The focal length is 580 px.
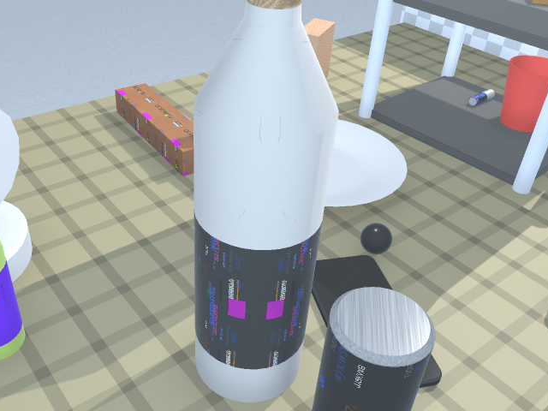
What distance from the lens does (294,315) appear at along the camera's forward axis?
41.3 cm

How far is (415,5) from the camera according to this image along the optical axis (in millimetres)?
749

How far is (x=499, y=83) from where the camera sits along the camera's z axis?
1.008m

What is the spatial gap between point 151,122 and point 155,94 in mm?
83

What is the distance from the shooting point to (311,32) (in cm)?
88.4

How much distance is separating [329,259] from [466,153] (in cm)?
29.9

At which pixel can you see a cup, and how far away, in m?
(527, 91), 0.799 m

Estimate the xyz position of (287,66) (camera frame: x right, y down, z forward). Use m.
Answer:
(0.007, -0.075, 0.314)

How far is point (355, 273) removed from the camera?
572 millimetres

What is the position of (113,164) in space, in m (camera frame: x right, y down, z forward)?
(-0.200, -0.051, 0.714)

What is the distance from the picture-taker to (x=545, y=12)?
0.729 meters

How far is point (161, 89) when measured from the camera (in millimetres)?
900

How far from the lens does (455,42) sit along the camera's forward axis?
0.953 m

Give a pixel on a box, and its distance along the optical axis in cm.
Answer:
(158, 124), 73.2 cm

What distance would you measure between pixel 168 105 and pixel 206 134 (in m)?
0.467
